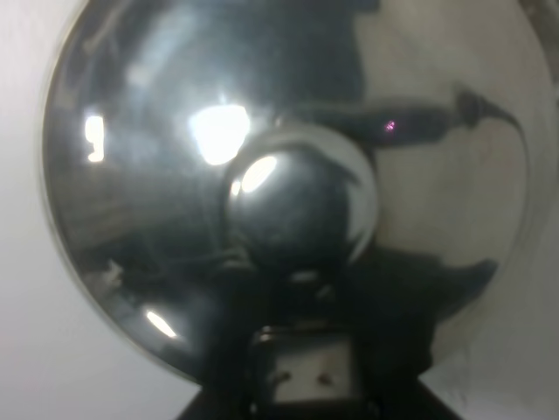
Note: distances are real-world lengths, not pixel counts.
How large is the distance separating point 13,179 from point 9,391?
0.263ft

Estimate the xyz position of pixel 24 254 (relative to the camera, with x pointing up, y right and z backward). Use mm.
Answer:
(-15, -89, -185)

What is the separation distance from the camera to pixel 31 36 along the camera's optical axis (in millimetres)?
168

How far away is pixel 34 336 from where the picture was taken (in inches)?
7.59

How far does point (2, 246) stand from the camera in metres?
0.184

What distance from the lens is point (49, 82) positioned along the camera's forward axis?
0.169 meters

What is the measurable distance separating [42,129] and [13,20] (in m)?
0.034

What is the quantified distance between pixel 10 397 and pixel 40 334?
0.029 meters

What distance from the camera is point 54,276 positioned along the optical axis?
0.187m

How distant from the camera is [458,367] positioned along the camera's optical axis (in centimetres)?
19.2

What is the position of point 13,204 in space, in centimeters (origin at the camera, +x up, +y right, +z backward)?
(0.2, -9.0, -18.1)

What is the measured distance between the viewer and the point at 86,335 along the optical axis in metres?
0.193

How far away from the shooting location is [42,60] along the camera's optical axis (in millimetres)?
169

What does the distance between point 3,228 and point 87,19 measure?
7.6cm

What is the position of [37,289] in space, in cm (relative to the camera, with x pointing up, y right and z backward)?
(-2.7, -8.5, -18.8)

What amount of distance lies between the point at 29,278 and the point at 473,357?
159 millimetres

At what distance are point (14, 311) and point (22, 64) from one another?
85 mm

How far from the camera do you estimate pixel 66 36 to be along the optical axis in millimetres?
166
